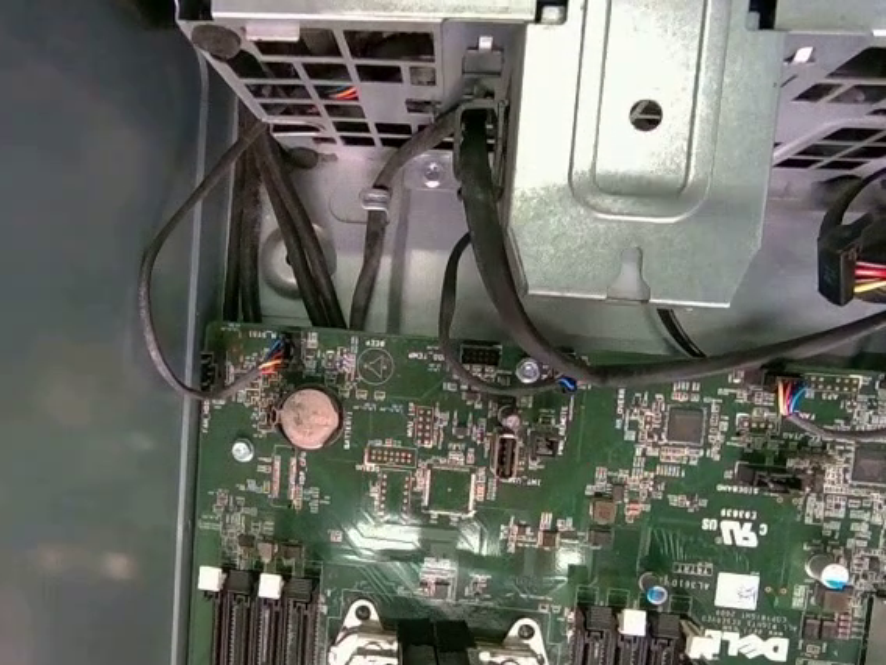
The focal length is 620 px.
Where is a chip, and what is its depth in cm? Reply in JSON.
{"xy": [687, 422], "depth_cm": 19.9}
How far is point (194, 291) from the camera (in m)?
0.206
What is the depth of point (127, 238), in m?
0.165
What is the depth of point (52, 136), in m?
0.132
